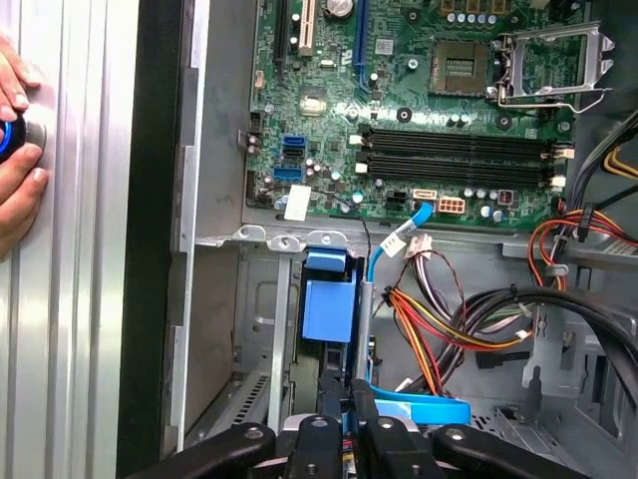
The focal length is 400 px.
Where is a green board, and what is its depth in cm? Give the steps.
Location: (395, 42)
Edges: (252, 96), (571, 118)
Size in pixels = √((571 - 252)² + (118 - 96)²) = 320 px
True size ≈ 24.6 cm
Depth = focal length · true size / size in pixels = 400 · 24.6 / 320 = 30.8 cm
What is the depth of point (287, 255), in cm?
17.8
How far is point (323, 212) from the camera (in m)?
0.32
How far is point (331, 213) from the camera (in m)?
0.32
